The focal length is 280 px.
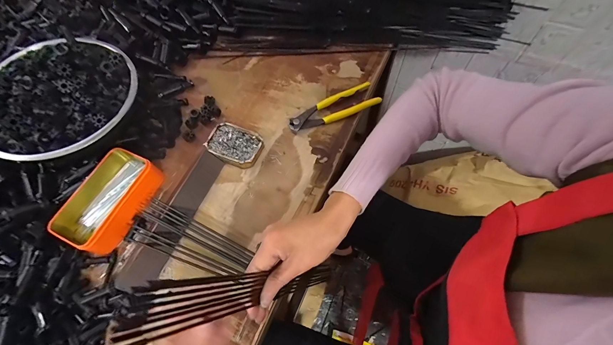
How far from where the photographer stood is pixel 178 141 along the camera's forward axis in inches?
18.80

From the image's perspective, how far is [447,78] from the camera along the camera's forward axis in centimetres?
36.3

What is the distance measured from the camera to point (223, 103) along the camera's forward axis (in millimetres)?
507

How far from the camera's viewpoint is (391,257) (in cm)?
55.0

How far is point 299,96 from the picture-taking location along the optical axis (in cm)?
50.6

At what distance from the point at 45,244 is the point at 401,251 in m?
0.569

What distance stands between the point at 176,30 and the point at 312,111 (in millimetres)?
325

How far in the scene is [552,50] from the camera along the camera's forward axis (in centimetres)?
58.6

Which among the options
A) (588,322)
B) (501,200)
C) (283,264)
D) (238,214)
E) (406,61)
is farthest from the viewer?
(501,200)

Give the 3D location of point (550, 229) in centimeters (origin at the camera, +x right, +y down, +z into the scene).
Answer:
(18.5, 4.3, 21.0)

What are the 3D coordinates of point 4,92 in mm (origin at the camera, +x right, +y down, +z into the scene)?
(-424, -112, 388)

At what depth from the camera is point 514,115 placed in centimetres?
30.7

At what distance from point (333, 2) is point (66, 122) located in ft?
1.658

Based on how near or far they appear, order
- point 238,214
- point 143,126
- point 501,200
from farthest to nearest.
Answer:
1. point 501,200
2. point 143,126
3. point 238,214

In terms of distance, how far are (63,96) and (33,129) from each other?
0.198 feet

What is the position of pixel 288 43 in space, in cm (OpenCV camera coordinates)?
(-3.6, -26.2, 56.0)

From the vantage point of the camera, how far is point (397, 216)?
20.81 inches

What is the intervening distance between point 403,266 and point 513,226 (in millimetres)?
345

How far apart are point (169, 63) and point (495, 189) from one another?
35.24 inches

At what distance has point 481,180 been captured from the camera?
2.654ft

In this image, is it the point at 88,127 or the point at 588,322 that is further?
the point at 88,127

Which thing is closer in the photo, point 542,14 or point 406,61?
point 542,14
